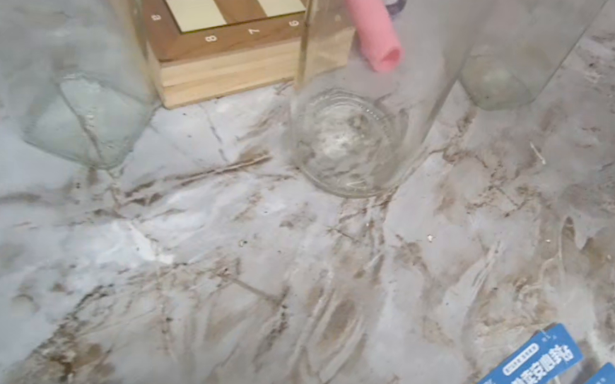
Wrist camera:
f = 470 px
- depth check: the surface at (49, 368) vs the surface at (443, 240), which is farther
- The surface at (443, 240).
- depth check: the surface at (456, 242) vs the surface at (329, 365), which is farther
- The surface at (456, 242).
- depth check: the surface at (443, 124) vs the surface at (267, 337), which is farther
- The surface at (443, 124).
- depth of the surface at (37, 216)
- Roughly 23.0 centimetres.
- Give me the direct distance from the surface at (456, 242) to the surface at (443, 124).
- Roughly 8.3 centimetres.
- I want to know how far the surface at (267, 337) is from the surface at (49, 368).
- Roughly 8.9 centimetres.
